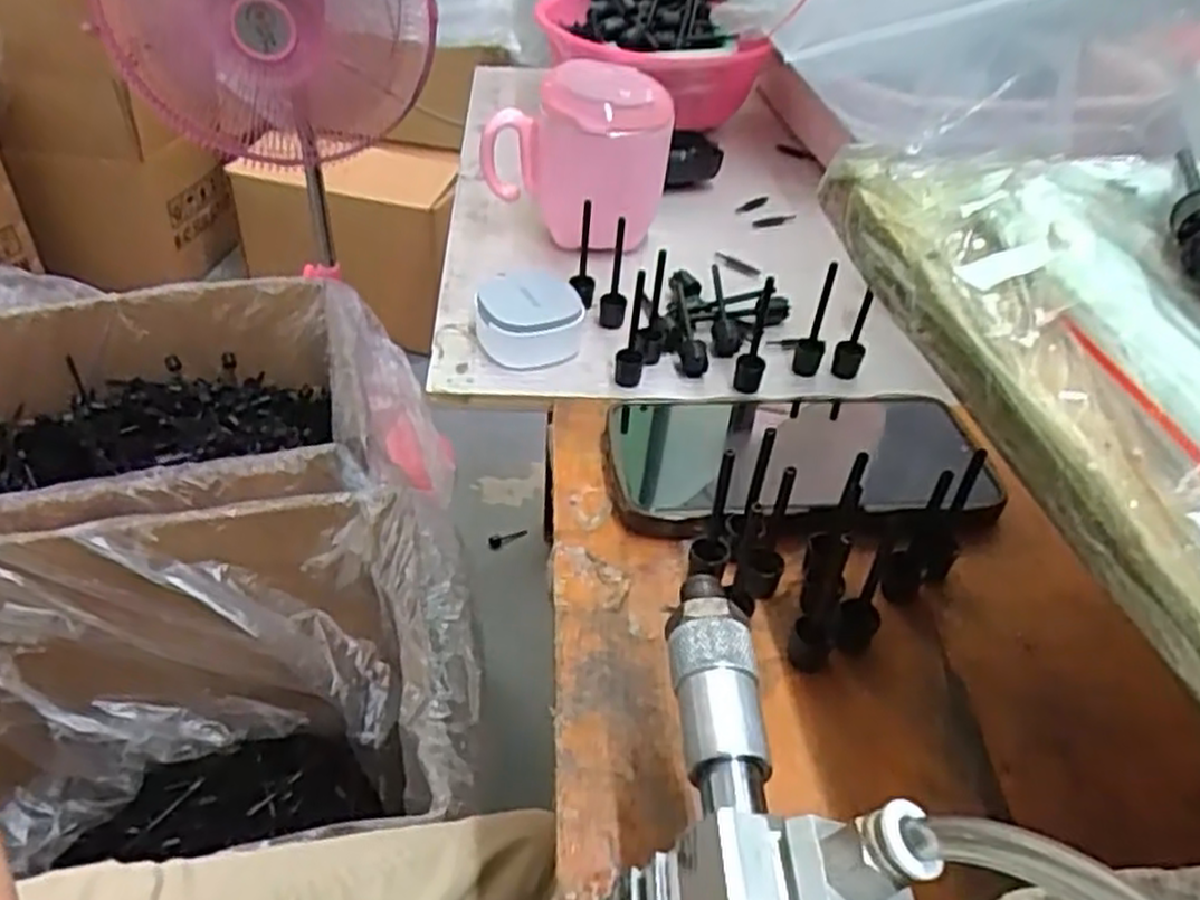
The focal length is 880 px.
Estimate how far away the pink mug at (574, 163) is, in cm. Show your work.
Opposite edges: (479, 152), (670, 152)
Real span ~ 11.5 cm
Apparent span = 670 - 479 = 191 px
Depth = focal length * real span / apparent span = 880 * 11.5 / 191 = 53.0 cm
